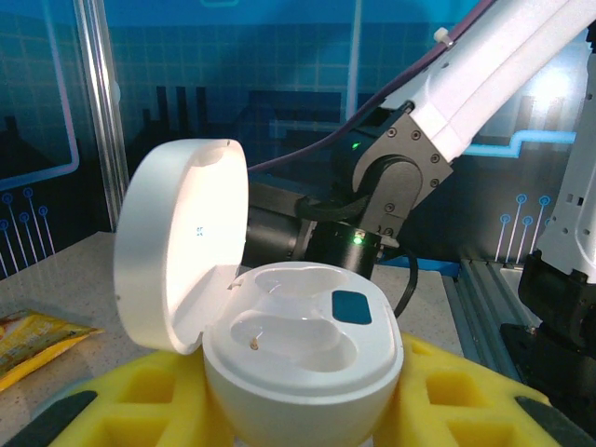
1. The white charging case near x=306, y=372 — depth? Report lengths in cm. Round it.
6 cm from the camera.
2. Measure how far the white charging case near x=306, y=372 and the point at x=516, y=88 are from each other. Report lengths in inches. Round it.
About 11 in.
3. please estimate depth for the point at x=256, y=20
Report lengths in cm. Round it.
Roughly 63 cm.
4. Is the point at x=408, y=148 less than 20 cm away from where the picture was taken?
Nope
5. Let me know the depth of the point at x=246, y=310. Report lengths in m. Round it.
0.07 m or so.
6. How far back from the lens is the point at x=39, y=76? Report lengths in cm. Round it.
Its depth is about 62 cm.
